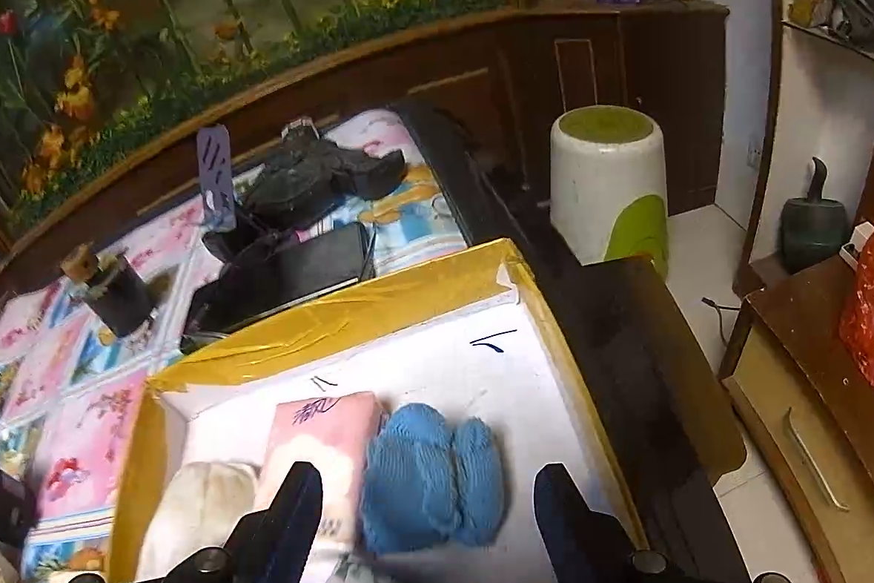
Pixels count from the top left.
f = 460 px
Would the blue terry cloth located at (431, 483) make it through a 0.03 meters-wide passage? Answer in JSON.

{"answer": false}

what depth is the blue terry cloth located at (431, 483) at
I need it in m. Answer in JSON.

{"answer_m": 0.16}

